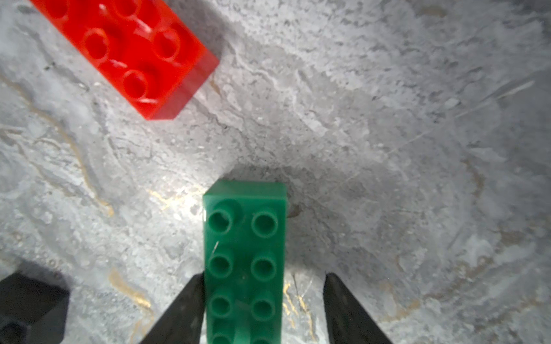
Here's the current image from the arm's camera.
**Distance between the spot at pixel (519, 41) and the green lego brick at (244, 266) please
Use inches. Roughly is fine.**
They're about 5 in apart.

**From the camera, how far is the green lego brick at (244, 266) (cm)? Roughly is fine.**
The green lego brick at (244, 266) sits about 8 cm away.

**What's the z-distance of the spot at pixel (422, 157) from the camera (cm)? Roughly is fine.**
Estimated at 10 cm.

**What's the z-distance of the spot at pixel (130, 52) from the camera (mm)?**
I'd say 71 mm.

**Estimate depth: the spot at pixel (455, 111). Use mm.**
Estimated at 94 mm.

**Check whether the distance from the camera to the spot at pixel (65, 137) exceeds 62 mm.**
yep

